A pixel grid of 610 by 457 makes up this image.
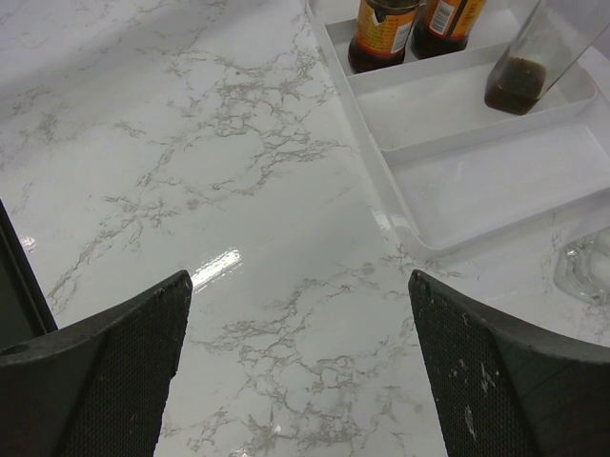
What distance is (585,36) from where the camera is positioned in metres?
0.335

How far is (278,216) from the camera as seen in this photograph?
1.283 ft

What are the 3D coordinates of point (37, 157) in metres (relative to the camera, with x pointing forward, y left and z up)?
(0.409, 0.295, 0.080)

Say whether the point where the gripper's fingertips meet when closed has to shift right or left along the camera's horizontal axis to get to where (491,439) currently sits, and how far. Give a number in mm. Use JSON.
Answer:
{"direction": "right", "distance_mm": 45}

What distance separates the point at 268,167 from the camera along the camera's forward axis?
41.0 cm

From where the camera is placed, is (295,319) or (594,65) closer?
(295,319)

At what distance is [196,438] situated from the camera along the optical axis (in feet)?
1.055

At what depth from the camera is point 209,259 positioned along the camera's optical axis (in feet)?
1.229

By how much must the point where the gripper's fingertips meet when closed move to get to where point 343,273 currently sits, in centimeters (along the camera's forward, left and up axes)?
(22.3, -4.2, -2.4)

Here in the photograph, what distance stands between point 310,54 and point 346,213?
0.216 metres

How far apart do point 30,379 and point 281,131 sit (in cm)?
38.8

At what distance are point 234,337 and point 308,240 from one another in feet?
0.390

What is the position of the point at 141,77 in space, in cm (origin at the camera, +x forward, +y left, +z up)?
(44.7, 19.6, 18.4)

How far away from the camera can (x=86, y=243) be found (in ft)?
1.241

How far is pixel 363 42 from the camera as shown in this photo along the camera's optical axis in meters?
0.399

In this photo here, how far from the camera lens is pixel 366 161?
0.407m

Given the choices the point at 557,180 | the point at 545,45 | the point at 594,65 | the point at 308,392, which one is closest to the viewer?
the point at 308,392

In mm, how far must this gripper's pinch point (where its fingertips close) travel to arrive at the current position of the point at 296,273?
223

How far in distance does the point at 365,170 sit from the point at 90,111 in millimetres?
326

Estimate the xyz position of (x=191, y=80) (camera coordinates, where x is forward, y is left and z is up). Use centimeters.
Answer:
(44.7, 13.5, 18.0)

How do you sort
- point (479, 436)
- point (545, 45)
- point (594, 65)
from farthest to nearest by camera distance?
point (594, 65) → point (545, 45) → point (479, 436)

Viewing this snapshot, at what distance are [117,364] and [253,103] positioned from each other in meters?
0.391

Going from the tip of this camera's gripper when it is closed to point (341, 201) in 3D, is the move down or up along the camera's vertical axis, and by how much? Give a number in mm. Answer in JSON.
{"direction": "up", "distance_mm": 51}

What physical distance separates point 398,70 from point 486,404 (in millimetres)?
406

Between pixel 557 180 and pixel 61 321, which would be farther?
pixel 557 180

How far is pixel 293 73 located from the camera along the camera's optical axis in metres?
0.453
